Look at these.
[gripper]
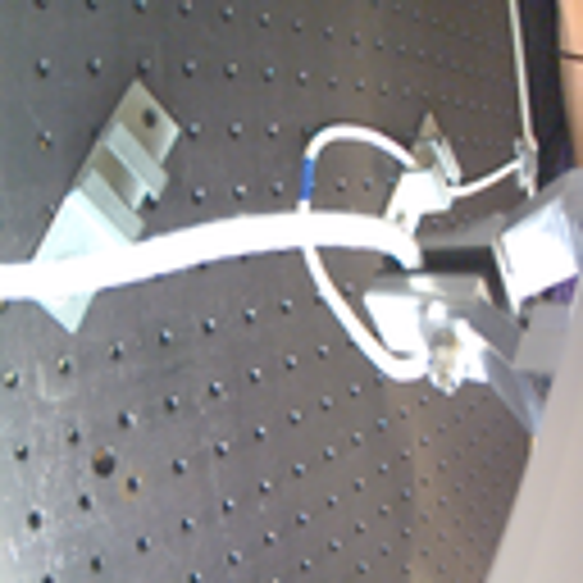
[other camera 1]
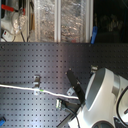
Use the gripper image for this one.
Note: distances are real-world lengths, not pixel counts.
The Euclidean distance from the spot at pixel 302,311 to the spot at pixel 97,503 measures 0.134 m.
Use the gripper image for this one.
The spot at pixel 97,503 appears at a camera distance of 0.197 m.
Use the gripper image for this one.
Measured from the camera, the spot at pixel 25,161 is 0.176 m away.
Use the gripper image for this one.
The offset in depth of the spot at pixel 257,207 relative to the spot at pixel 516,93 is -0.196 m.
